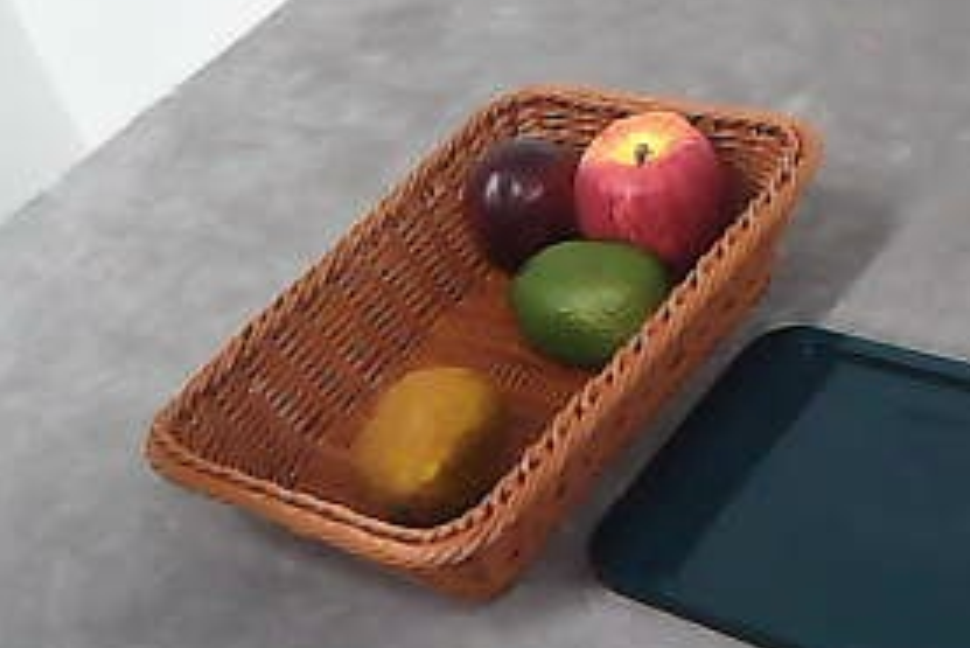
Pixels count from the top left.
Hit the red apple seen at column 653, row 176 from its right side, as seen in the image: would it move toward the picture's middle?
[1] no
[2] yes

2

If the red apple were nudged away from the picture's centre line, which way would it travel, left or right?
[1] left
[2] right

2

